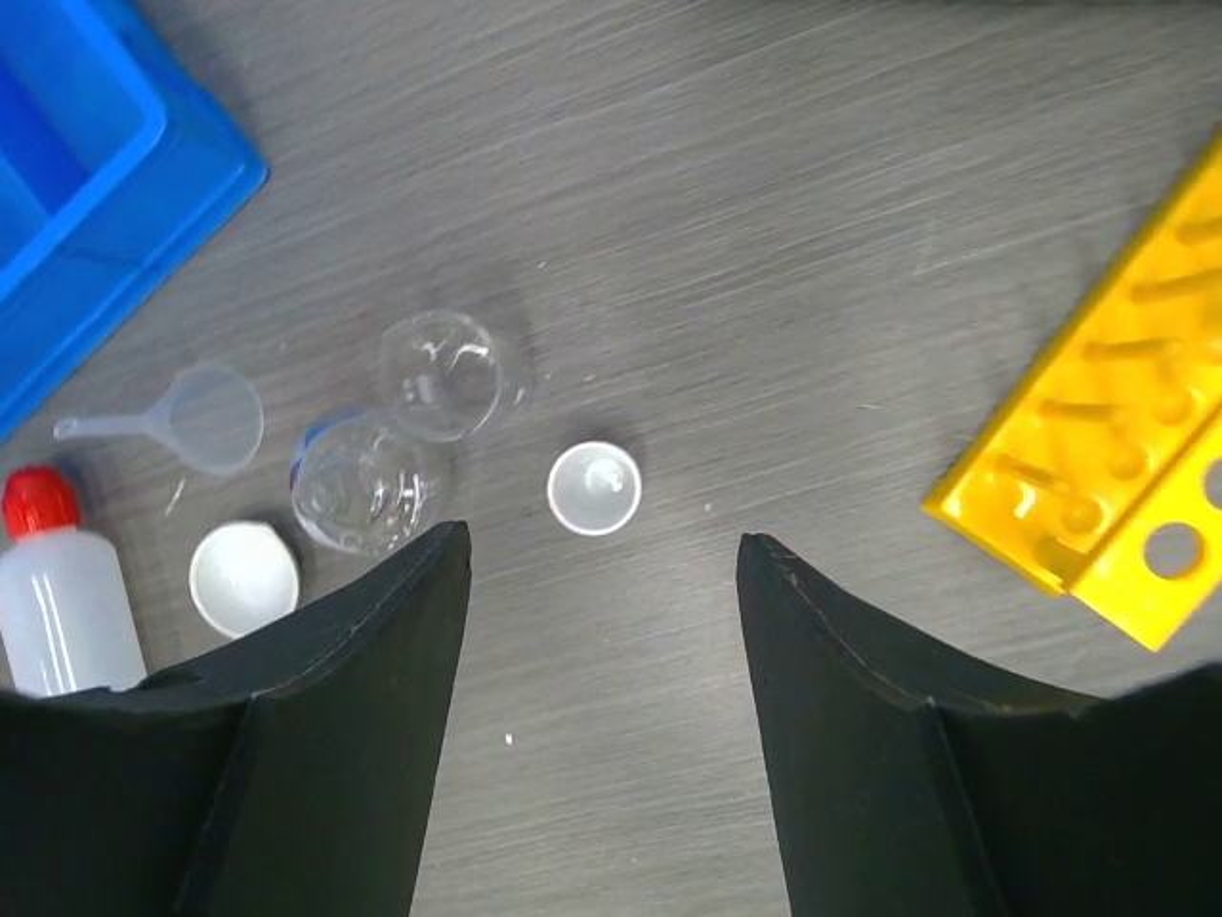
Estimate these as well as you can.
Edge to edge, how wide is the flask? Round it.
Answer: 8cm
Is the small white dish's width bigger than 2cm? Return a boolean.
Answer: true
Please determine how far apart the flask at (443, 373) and the yellow holed tube rack at (1127, 459) are. Round it.
Answer: 32cm
Which one is more in the foreground, the yellow holed tube rack or the small white dish?
Answer: the yellow holed tube rack
